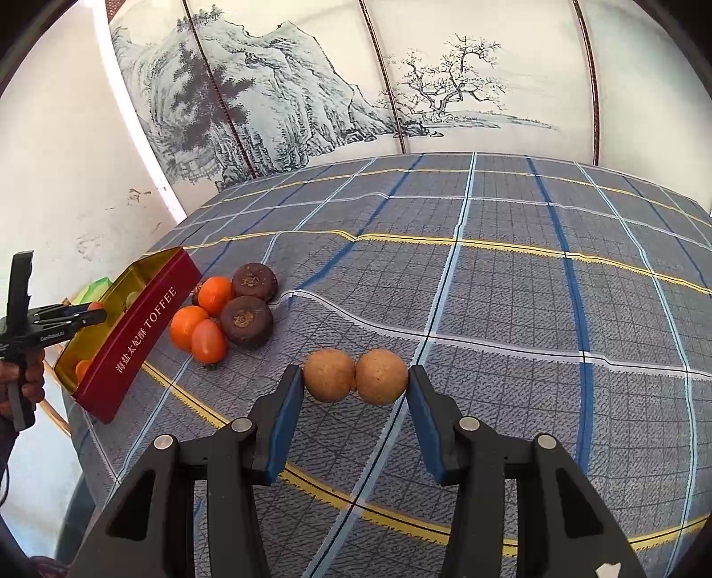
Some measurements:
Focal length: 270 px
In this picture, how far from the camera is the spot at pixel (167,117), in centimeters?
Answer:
66 cm
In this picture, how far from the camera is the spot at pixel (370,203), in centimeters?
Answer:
34 cm
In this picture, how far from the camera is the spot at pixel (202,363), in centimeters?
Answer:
20 cm
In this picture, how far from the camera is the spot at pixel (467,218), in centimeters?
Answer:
26 cm
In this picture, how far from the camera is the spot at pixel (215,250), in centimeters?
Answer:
38 cm
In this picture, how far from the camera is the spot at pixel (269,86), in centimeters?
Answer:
56 cm
